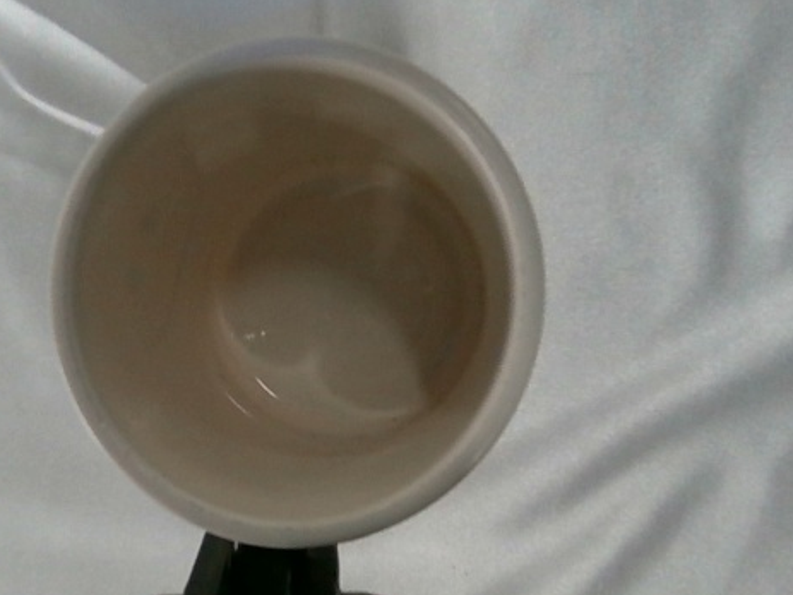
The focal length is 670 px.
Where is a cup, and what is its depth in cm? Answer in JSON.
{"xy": [300, 258], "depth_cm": 20.3}
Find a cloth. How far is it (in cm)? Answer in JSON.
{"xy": [655, 528], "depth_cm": 22.1}
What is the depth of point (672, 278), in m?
0.21
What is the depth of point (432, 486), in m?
0.14
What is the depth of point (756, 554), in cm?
21.8
